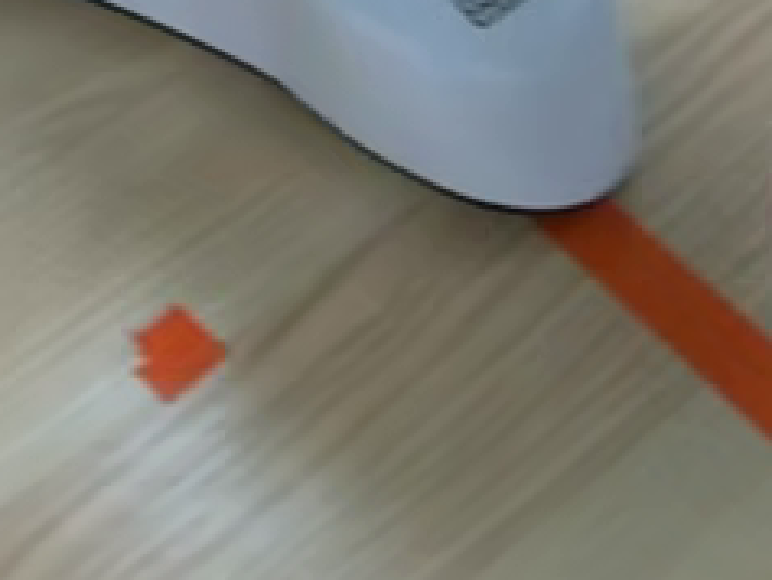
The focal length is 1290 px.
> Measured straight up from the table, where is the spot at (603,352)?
0 inches
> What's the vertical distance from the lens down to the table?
11 inches
